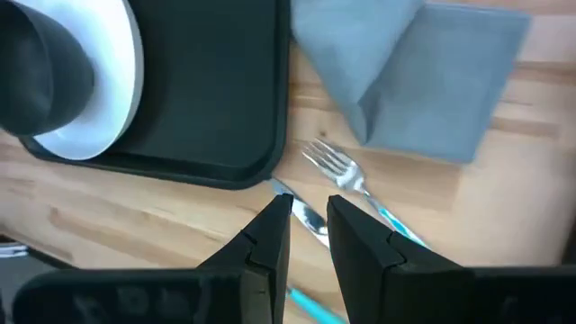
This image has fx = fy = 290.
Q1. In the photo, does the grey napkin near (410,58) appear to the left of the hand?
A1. No

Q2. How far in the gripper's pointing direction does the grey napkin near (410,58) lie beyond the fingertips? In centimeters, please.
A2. 16.3cm

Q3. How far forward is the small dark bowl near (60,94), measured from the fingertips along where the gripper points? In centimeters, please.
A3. 22.0cm

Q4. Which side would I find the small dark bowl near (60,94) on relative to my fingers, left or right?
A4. Left

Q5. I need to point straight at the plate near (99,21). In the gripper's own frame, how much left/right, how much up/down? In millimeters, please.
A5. Left: 236mm, then up: 93mm

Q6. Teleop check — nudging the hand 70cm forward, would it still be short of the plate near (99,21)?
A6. No

